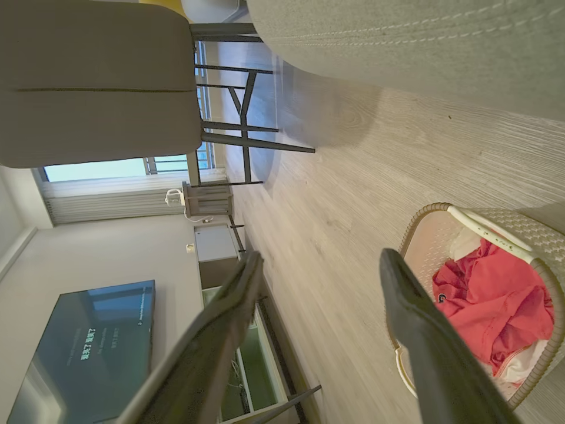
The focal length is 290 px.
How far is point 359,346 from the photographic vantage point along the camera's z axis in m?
0.920

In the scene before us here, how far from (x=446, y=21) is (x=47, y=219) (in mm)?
4244

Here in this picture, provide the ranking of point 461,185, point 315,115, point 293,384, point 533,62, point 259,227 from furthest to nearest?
1. point 259,227
2. point 293,384
3. point 315,115
4. point 461,185
5. point 533,62

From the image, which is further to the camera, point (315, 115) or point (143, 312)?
point (143, 312)

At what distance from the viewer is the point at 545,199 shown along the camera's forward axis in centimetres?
34.5

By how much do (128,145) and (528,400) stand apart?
1082 millimetres

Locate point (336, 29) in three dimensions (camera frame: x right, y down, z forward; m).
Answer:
(0.042, -0.142, 0.219)

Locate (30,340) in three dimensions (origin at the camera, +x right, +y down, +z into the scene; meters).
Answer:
(-1.759, 0.898, 2.173)

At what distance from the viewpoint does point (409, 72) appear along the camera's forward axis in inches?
7.52

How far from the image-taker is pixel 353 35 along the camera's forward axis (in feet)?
0.671

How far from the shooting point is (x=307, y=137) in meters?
1.144

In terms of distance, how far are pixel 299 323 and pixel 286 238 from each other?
46.0 centimetres

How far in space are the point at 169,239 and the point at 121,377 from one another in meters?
1.642

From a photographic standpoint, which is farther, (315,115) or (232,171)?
(232,171)

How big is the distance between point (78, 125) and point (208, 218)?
2.787m

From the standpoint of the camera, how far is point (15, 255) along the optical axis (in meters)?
3.002

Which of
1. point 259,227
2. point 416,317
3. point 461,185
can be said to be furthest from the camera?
point 259,227

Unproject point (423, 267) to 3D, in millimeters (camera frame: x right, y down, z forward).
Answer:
(237, 94, 462)

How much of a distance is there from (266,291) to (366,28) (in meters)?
2.232

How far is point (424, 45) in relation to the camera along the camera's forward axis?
0.154 m

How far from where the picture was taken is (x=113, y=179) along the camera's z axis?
3.679m

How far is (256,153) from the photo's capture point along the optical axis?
2040 mm
